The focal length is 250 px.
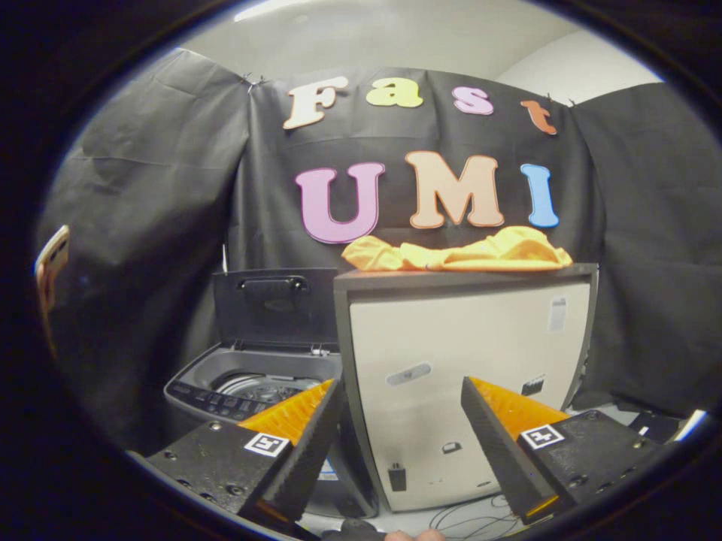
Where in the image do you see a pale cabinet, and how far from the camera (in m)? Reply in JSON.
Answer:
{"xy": [468, 330], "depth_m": 0.252}

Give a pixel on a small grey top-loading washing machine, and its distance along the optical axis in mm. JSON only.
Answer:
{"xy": [247, 387], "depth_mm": 561}

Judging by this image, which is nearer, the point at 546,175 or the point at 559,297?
the point at 559,297

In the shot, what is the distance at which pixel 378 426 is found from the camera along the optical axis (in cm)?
26.8

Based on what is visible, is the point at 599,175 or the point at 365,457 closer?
the point at 365,457

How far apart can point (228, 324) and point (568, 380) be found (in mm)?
770

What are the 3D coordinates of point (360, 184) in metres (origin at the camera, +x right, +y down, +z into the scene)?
(-0.010, -0.316, 0.750)

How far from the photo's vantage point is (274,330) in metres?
0.583

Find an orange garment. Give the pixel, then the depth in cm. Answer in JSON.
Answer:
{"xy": [457, 254], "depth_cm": 26.8}

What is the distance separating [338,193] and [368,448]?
773 mm

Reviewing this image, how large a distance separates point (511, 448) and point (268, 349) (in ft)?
2.056

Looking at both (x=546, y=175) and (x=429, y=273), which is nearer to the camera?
(x=429, y=273)

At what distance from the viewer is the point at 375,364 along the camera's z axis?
0.262 metres

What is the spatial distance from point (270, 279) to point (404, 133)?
68.2 cm

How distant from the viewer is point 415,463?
0.272 metres

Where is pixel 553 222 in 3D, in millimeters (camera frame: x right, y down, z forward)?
(696, -217, 692)

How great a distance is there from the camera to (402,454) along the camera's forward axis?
271mm

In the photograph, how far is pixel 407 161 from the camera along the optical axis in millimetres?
718

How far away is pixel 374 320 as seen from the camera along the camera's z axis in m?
0.258

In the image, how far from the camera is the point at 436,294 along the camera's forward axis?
0.828 feet
